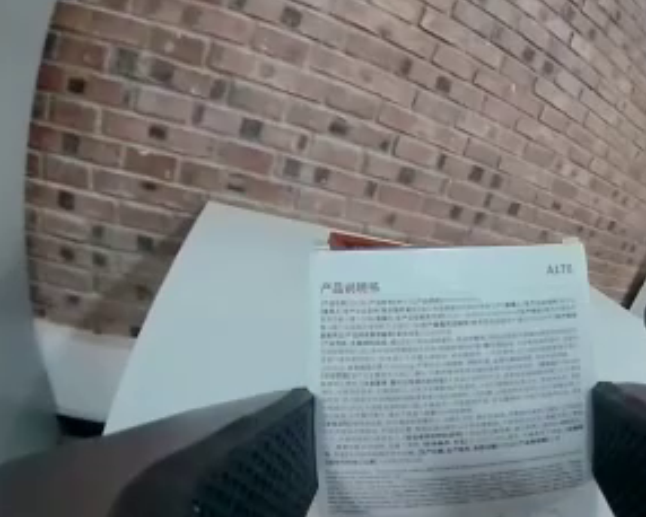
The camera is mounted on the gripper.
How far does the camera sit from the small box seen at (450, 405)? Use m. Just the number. 0.084
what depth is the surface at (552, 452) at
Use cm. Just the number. 7.3
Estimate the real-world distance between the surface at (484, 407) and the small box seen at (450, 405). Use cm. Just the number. 0.9
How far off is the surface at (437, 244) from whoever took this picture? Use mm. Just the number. 902
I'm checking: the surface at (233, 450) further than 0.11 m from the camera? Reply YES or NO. NO.
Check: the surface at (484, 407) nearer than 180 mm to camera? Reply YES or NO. YES.
